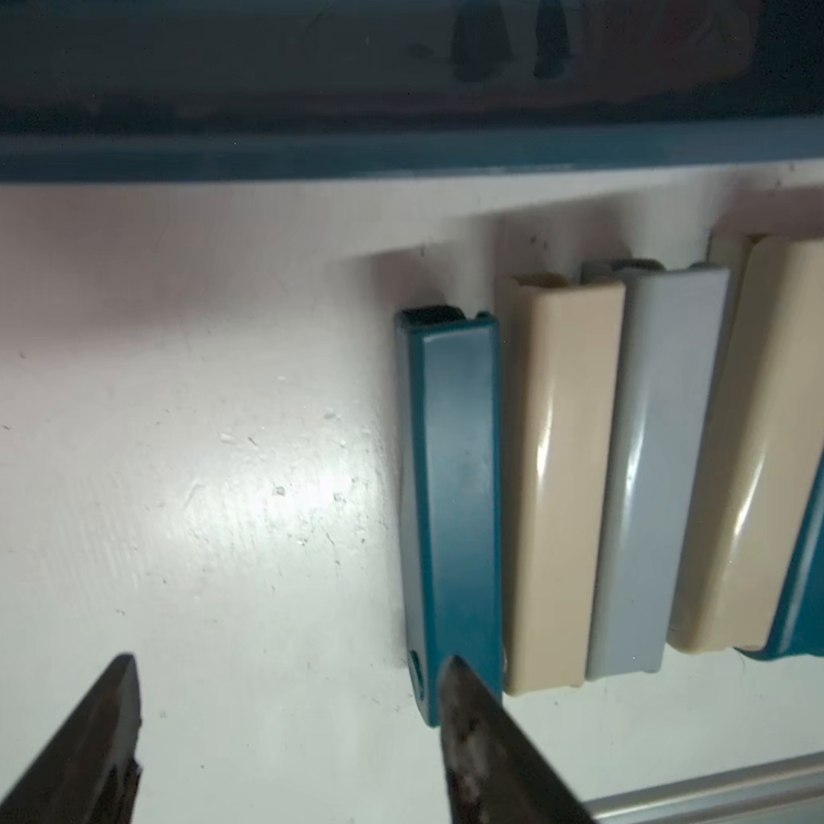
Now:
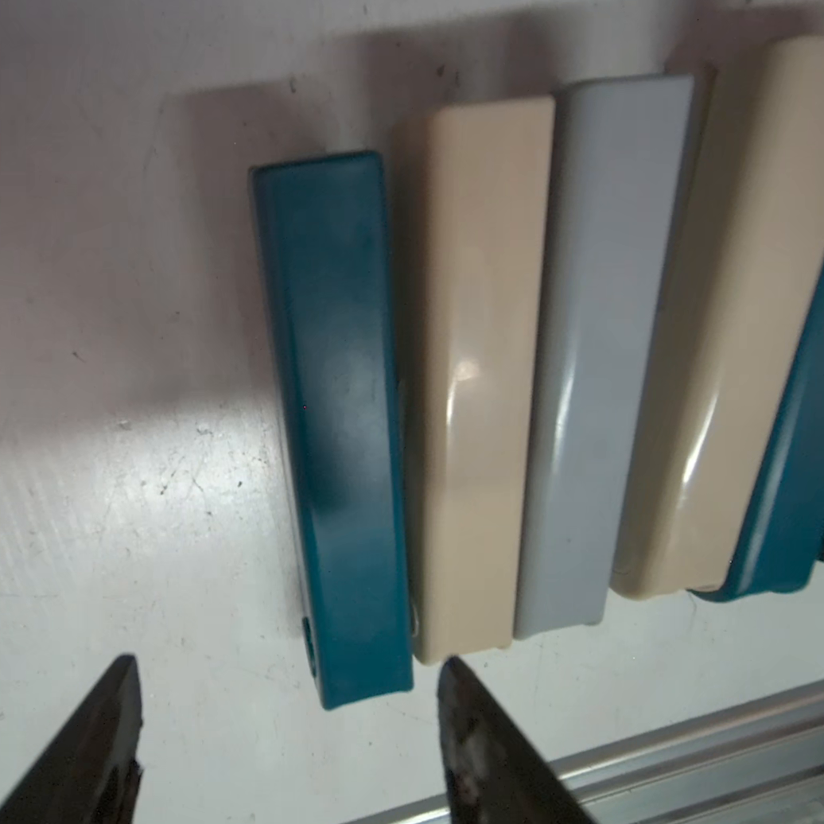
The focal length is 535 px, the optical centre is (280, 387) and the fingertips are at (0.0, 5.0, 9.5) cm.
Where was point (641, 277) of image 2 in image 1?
[691, 406]
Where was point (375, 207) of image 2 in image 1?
[490, 356]
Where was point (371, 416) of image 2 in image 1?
[479, 499]
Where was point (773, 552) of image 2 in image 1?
[808, 619]
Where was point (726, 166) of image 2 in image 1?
[758, 321]
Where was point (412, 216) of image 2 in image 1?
[515, 358]
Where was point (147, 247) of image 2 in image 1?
[309, 364]
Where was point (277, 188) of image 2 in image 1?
[421, 344]
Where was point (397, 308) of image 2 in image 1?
[503, 426]
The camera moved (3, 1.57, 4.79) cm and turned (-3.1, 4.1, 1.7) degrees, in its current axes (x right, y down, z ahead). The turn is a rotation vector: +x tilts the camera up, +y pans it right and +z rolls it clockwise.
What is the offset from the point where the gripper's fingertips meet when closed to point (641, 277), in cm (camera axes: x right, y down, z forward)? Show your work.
Same point in image 1: (691, 406)
Lens distortion: small, but non-square pixels can throw off triangulation
Estimated depth ≈ 12.5 cm
Right of the camera ≈ 8.5 cm
Down from the camera ≈ -2.4 cm
From the fingertips = (right, down, depth) - fingertips = (8.5, -2.4, 12.5) - (0.0, 5.0, 9.5) = (8.5, -7.4, 3.0) cm
Is that point where the fingertips would close? no
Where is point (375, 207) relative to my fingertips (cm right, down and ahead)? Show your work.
Same point in image 1: (490, 356)
Lens distortion: small
Corrected for the turn = (490, 356) rotated by (3.1, -4.1, -1.7) degrees = (446, 322)
Parallax in y = 322 - 207 = 115 px
Pixels from centre = 322 - 387 = -65 px
Depth = (focal length × move down - pixels from centre × move ahead) / parallax = (535 × 1.57 - (-65) × 4.79) / 115 = (839.95 - (-311.35)) / 115 = 1151.3 / 115 = 10.0 cm
Right of the camera ≈ 1.8 cm
Down from the camera ≈ -3.2 cm
From the fingertips = (right, down, depth) - fingertips = (1.8, -3.2, 10.0) - (0.0, 5.0, 9.5) = (1.8, -8.2, 0.5) cm
Is that point where the fingertips would close? no
